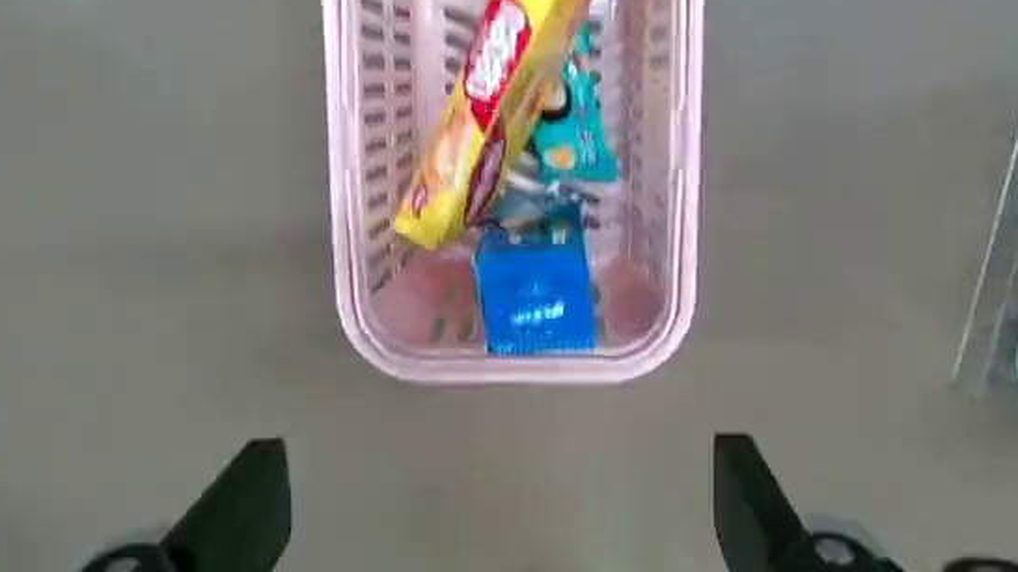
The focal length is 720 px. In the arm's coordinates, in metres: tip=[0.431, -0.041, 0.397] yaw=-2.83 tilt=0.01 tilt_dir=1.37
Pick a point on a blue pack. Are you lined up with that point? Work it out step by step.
Blue pack: at (534, 269)
Where the gripper would land: (540, 194)
Gap right in the image ≈ 0.000 m
Gap up in the image ≈ -0.015 m
Image right, in the arm's axes = (cos(yaw), sin(yaw)) = (cos(-2.83), sin(-2.83)) = (-0.952, -0.307)
Image up, in the arm's axes = (-sin(yaw), cos(yaw)) = (0.307, -0.952)
Move = gap right · image right + gap up · image up = 0.000 · (-0.952, -0.307) + (-0.015) · (0.307, -0.952) = (-0.005, 0.014) m
Goal = tip + move = (0.431, -0.041) + (-0.005, 0.014) = (0.426, -0.027) m
Distance to move = √((-0.005)² + 0.014²) = 0.015 m
Lined up (within 0.02 m)? 0.015 < 0.02, so yes
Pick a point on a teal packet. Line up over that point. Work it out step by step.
Teal packet: at (571, 148)
Where the gripper would land: (540, 194)
Gap right in the image ≈ 0.022 m
Gap up in the image ≈ 0.037 m
Image right, in the arm's axes = (cos(yaw), sin(yaw)) = (cos(-2.83), sin(-2.83)) = (-0.952, -0.307)
Image up, in the arm's axes = (-sin(yaw), cos(yaw)) = (0.307, -0.952)
Move = gap right · image right + gap up · image up = 0.022 · (-0.952, -0.307) + 0.037 · (0.307, -0.952) = (-0.010, -0.042) m
Goal = tip + move = (0.431, -0.041) + (-0.010, -0.042) = (0.421, -0.083) m
Distance to move = √((-0.010)² + (-0.042)²) = 0.043 m
Lined up to begin with (within 0.02 m)? 0.043 ≥ 0.02, so no
